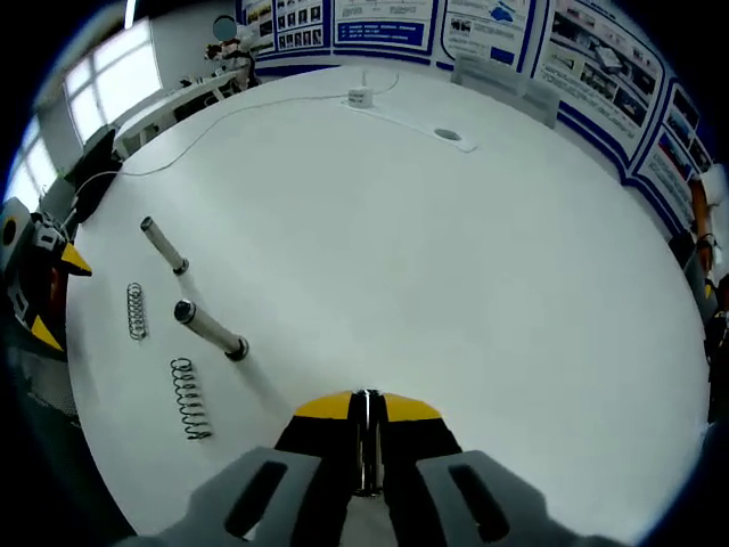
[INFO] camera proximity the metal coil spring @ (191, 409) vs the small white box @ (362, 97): The metal coil spring.
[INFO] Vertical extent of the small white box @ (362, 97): 38 millimetres.
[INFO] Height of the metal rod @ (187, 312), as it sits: 59 millimetres.
